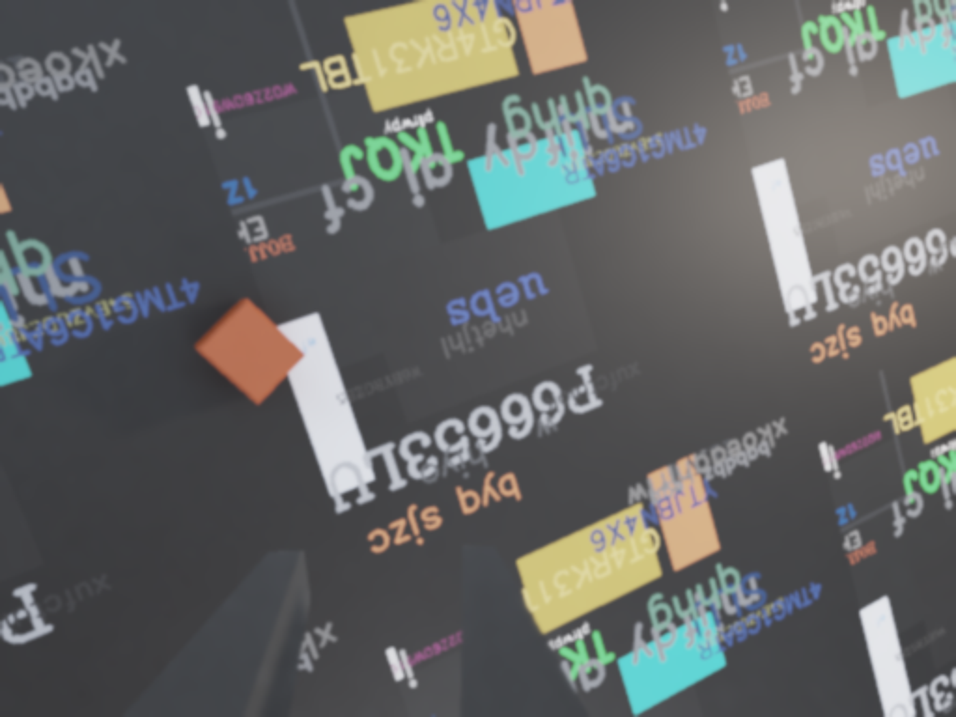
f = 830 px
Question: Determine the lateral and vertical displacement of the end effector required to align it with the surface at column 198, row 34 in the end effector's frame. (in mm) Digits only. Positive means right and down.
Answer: (-101, -24)

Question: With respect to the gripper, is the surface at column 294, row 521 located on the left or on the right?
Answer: left

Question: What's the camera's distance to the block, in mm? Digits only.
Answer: 321

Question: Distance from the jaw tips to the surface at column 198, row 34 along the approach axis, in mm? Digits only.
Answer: 297

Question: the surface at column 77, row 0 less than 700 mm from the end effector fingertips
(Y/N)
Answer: Y

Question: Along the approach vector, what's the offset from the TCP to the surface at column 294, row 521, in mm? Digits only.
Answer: 226

